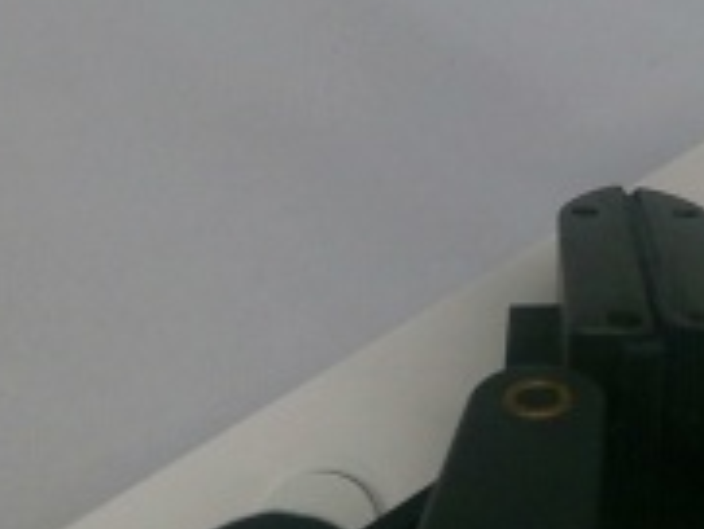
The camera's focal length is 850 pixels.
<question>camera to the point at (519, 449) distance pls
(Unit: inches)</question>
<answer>2.5 inches.</answer>
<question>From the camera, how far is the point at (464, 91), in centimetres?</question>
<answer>15.1 centimetres.</answer>
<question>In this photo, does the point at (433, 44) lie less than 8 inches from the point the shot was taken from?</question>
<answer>Yep.</answer>
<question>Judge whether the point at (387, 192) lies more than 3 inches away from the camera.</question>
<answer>Yep.</answer>
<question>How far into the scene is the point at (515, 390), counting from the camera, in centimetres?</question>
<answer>7.1 centimetres.</answer>
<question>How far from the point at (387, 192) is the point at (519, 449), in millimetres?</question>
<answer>87 millimetres.</answer>
